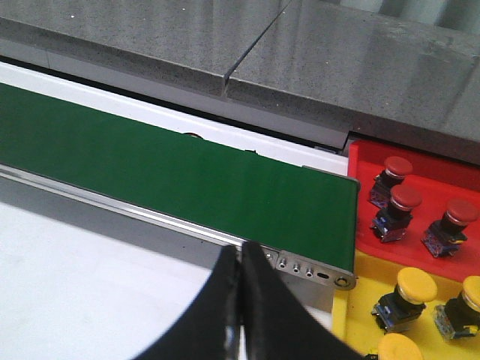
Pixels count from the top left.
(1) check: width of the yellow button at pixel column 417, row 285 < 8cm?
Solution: yes
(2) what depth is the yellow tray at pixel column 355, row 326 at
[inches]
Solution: about 15.9in
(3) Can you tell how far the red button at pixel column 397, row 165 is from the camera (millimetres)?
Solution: about 512mm
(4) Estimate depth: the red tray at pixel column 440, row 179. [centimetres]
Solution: about 61.8cm
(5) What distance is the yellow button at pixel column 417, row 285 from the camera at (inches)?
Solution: about 14.2in
